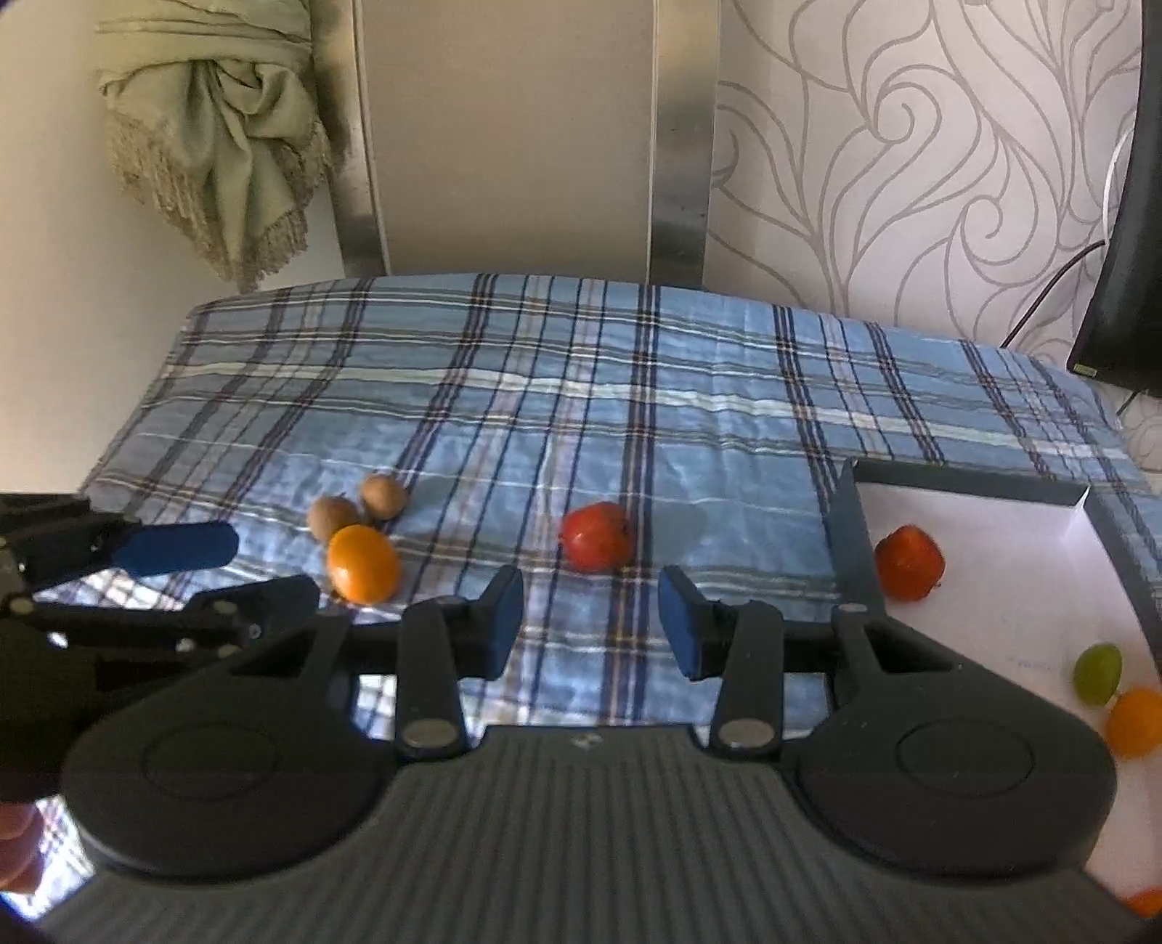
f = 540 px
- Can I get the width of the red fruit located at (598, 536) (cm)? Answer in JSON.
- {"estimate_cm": 3}
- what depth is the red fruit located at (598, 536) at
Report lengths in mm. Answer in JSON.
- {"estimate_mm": 225}
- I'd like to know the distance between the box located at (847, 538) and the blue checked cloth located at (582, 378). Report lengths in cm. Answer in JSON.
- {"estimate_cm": 20}
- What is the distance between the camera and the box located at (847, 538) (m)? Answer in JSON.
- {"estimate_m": 0.22}
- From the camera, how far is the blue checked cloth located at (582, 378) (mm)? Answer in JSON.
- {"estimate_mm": 358}
